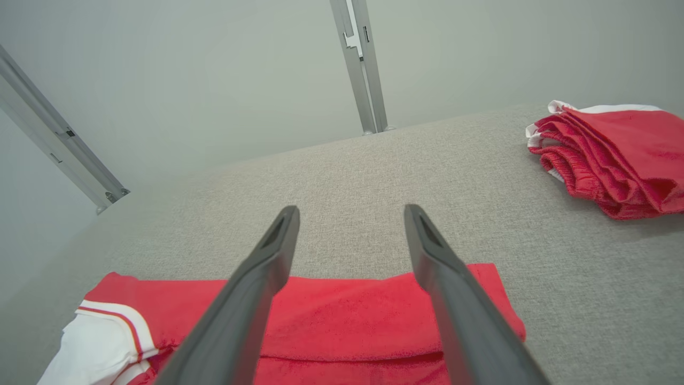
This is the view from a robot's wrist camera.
From the point at <171, 270>, how far is the point at <388, 132> (millimetres)? A rough figure will do. Write numbers in words. Three hundred ninety-two millimetres.
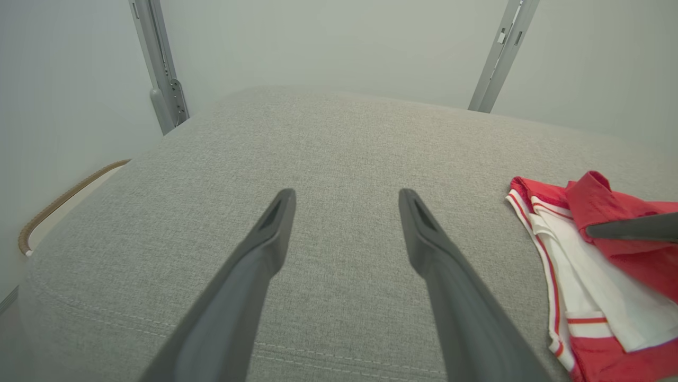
From the point at <80, 187>, how far is the point at <332, 271> (millimetres)? A rough figure will do. Write numbers in words. Six hundred twenty-five millimetres.
